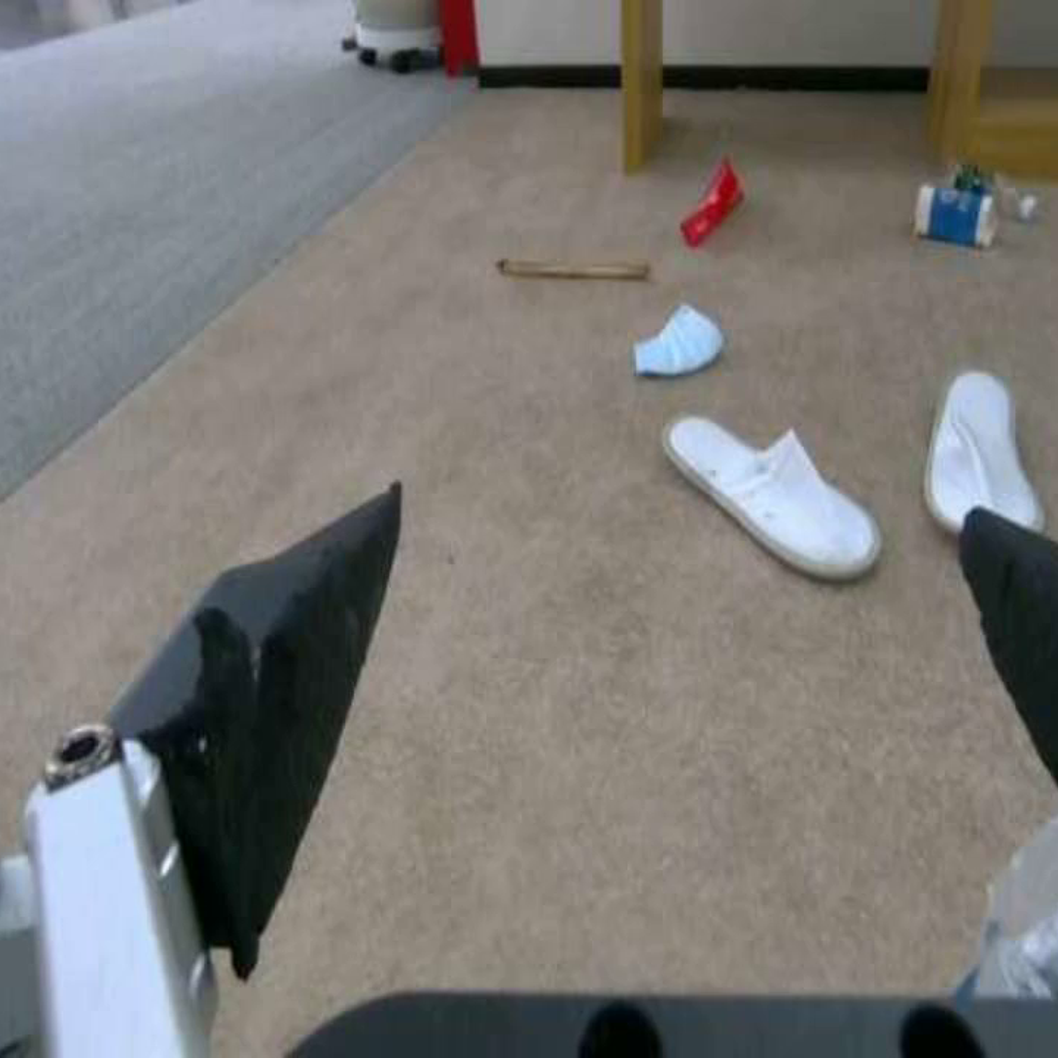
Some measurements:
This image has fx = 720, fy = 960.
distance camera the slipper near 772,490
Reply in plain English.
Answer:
The picture puts the slipper near 772,490 at a depth of 72.3 cm.
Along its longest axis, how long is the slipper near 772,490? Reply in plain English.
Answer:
The estimate for the length of the slipper near 772,490 is 23.9 cm.
